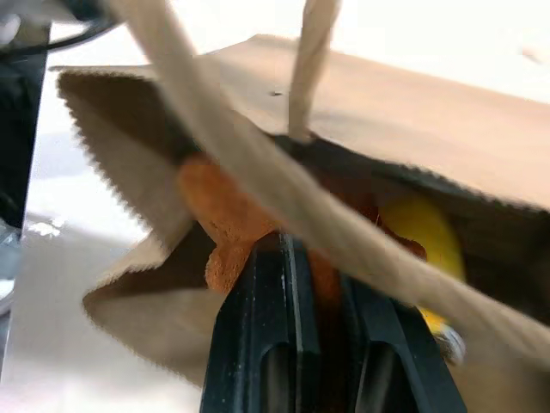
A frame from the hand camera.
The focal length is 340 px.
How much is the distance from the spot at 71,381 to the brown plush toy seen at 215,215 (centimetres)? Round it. around 12 centimetres
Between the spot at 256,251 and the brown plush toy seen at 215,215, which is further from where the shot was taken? the brown plush toy seen at 215,215
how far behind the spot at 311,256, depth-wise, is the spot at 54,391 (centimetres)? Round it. around 8 centimetres
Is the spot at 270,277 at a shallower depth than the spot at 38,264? yep
